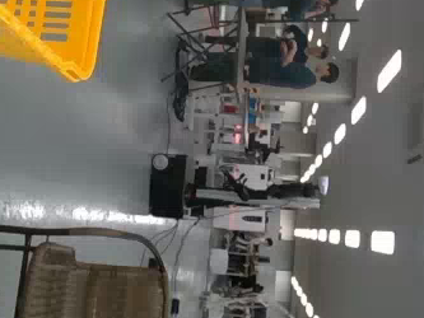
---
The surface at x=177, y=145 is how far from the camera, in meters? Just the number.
5.7
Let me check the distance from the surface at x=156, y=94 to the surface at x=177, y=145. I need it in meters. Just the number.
1.2
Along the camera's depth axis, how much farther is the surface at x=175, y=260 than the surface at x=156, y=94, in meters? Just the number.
1.3
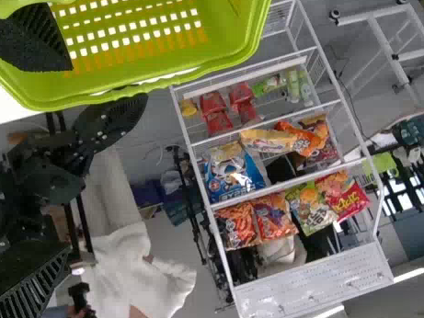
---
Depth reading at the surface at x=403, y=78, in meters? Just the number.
2.0
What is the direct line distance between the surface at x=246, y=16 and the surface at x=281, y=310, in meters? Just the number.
1.5
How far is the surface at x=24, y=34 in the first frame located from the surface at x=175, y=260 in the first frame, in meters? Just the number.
5.7
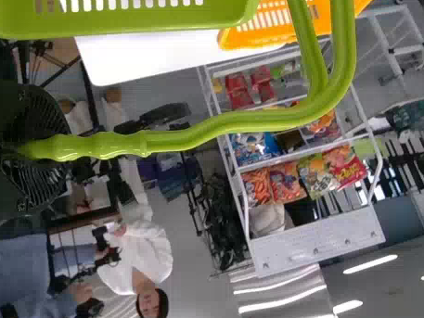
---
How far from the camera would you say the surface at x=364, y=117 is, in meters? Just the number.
1.9
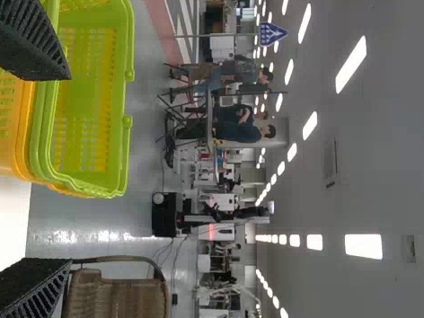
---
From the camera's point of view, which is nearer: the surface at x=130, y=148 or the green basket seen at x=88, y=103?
green basket seen at x=88, y=103
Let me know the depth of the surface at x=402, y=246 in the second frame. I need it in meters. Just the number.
9.0
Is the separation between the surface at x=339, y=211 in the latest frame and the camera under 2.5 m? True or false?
False.
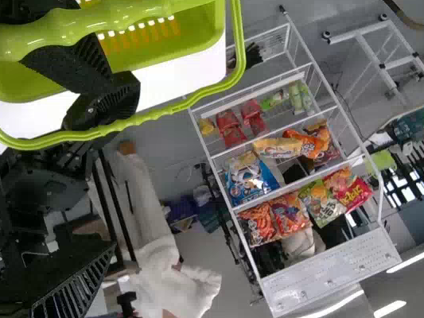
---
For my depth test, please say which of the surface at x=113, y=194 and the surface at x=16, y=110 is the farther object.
surface at x=113, y=194
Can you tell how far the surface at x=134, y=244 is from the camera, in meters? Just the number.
2.1
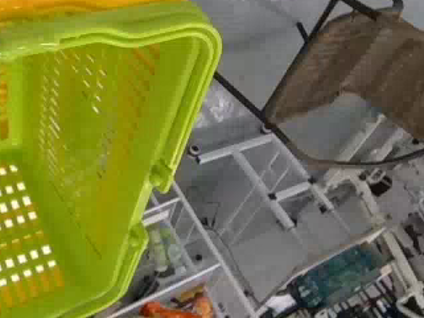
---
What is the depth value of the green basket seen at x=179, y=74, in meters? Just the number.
0.3
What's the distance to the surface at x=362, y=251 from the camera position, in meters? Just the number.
2.3
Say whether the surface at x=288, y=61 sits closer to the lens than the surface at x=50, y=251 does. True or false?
False.
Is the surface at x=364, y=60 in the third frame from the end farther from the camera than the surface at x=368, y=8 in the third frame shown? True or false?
True.
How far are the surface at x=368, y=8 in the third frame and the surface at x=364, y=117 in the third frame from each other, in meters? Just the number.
1.1
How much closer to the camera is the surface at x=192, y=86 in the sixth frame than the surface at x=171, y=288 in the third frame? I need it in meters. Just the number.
3.7
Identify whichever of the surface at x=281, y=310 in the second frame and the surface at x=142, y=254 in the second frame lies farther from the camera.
surface at x=142, y=254 in the second frame
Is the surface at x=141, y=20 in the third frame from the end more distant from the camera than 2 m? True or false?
True.
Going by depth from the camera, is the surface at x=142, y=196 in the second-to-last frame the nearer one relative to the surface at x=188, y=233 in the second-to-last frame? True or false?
True.
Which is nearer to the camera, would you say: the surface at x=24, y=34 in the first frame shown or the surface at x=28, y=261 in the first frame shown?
surface at x=24, y=34 in the first frame shown
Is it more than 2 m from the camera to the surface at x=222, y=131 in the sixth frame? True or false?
True.
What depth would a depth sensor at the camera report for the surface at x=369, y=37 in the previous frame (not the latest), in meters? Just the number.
2.3
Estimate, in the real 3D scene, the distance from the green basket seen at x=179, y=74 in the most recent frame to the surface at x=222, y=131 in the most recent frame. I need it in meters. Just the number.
2.2
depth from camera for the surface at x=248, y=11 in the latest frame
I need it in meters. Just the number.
1.9
